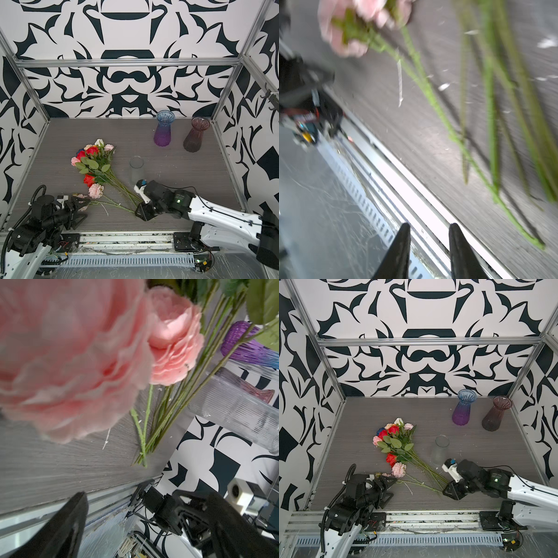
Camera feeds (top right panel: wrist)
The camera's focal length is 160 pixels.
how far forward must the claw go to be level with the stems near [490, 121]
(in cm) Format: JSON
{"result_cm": 10}
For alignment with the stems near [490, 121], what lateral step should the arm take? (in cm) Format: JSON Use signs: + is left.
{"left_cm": -7}
